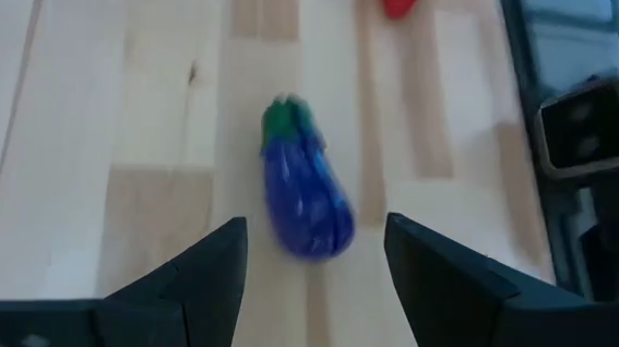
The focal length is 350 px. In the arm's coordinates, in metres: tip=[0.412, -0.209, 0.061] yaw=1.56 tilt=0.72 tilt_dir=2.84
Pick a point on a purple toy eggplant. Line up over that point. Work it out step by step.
Purple toy eggplant: pixel (304, 194)
Where the gripper would land: (286, 244)
Error right in the picture ~ 0.006 m
Error up in the picture ~ 0.019 m
Picture right, in the arm's axes = (cos(yaw), sin(yaw)) = (cos(1.56), sin(1.56)) = (0.011, 1.000)
Picture up, in the arm's axes = (-sin(yaw), cos(yaw)) = (-1.000, 0.011)
Move = error right * picture right + error up * picture up = 0.006 * (0.011, 1.000) + 0.019 * (-1.000, 0.011) = (-0.019, 0.006) m
New position = tip + move = (0.412, -0.209) + (-0.019, 0.006) = (0.393, -0.203) m
Distance to move = sqrt((-0.019)**2 + 0.006**2) = 0.01992 m
Already lined up (within 0.02 m)? 0.01992 < 0.02, so yes
